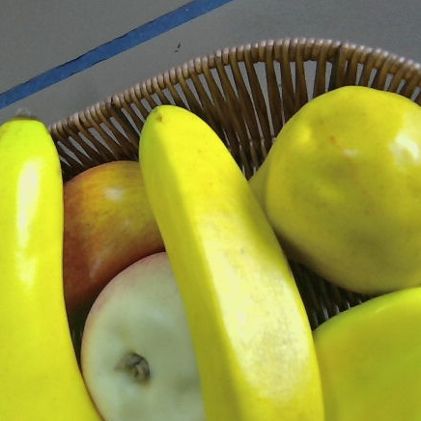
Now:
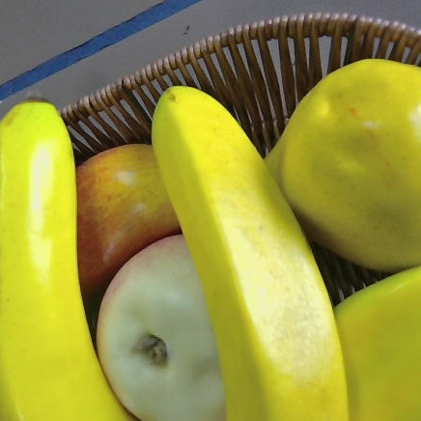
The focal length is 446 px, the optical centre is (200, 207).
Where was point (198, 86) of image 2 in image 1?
[186, 105]
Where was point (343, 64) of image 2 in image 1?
[328, 88]
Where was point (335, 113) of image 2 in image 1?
[316, 140]
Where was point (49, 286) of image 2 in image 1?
[34, 304]
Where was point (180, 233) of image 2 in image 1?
[165, 251]
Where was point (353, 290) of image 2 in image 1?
[338, 310]
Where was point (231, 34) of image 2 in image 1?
[218, 56]
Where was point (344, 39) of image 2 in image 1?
[328, 64]
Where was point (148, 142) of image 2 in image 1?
[137, 159]
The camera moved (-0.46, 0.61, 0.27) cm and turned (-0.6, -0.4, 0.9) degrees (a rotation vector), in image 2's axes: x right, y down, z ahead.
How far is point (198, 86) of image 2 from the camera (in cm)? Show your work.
Match in image 1: (186, 105)
Lens distortion: small
With the camera's turn undone = (186, 105) rotated by (0.6, 0.4, -0.9) degrees = (187, 100)
Disparity in y = 100 - 86 = 14 px
Pixels from centre = 100 - 207 = -107 px
Depth = (focal length * move down - pixels from centre * move ahead) / disparity = (446 * 0.61 - (-107) * 0.27) / 14 = (272.06 - (-28.89)) / 14 = 300.95 / 14 = 21.5 cm
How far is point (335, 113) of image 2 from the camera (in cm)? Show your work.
Match in image 1: (316, 140)
Lens distortion: small
With the camera's turn undone = (316, 140) rotated by (0.6, 0.4, -0.9) degrees = (318, 133)
Disparity in y = 133 - 113 = 20 px
Pixels from centre = 133 - 207 = -74 px
Depth = (focal length * move down - pixels from centre * move ahead) / disparity = (446 * 0.61 - (-74) * 0.27) / 20 = (272.06 - (-19.98)) / 20 = 292.04 / 20 = 14.6 cm
